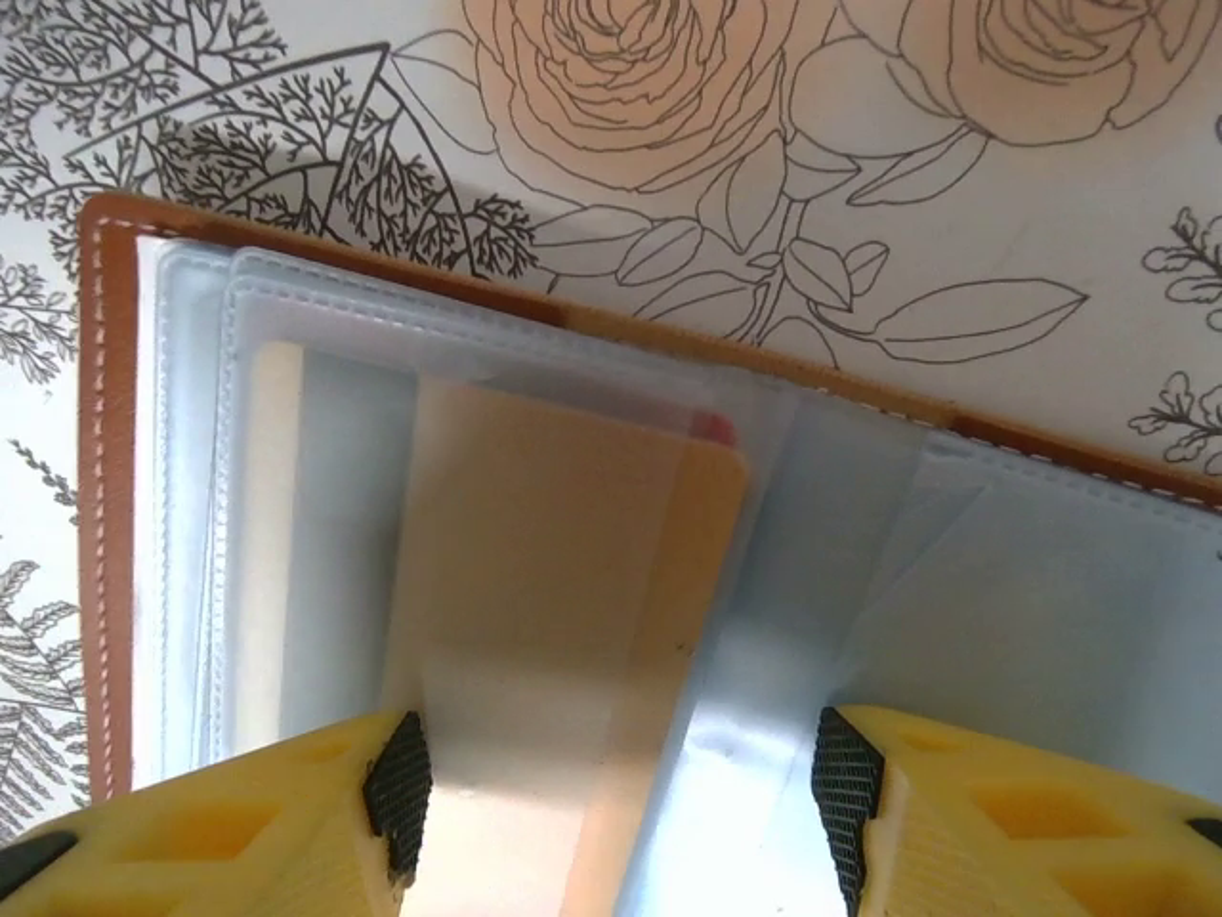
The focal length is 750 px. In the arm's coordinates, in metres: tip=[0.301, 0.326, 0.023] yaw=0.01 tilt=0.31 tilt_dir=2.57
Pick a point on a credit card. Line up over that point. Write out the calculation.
Credit card: at (554, 574)
Spot straight below the gripper: (626, 742)
Offset right in the image: about -0.008 m
Offset up in the image: about 0.024 m
Image right, in the arm's axes = (cos(yaw), sin(yaw)) = (cos(0.01), sin(0.01)) = (1.000, 0.010)
Image up, in the arm's axes = (-sin(yaw), cos(yaw)) = (-0.010, 1.000)
Move = offset right * image right + offset up * image up = -0.008 * (1.000, 0.010) + 0.024 * (-0.010, 1.000) = (-0.008, 0.024) m
Target = tip + move = (0.301, 0.326) + (-0.008, 0.024) = (0.293, 0.350) m
Length of the move = sqrt((-0.008)^2 + 0.024^2) = 0.025 m
Lined up before moving (within 0.02 m)? 0.025 >= 0.02, so no
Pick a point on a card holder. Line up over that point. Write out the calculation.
Card holder: at (117, 478)
Spot straight below the gripper: (626, 742)
Offset right in the image: about -0.068 m
Offset up in the image: about 0.032 m
Image right, in the arm's axes = (cos(yaw), sin(yaw)) = (cos(0.01), sin(0.01)) = (1.000, 0.010)
Image up, in the arm's axes = (-sin(yaw), cos(yaw)) = (-0.010, 1.000)
Move = offset right * image right + offset up * image up = -0.068 * (1.000, 0.010) + 0.032 * (-0.010, 1.000) = (-0.068, 0.031) m
Target = tip + move = (0.301, 0.326) + (-0.068, 0.031) = (0.233, 0.357) m
Length of the move = sqrt((-0.068)^2 + 0.031^2) = 0.075 m
Lined up before moving (within 0.02 m)? 0.075 >= 0.02, so no
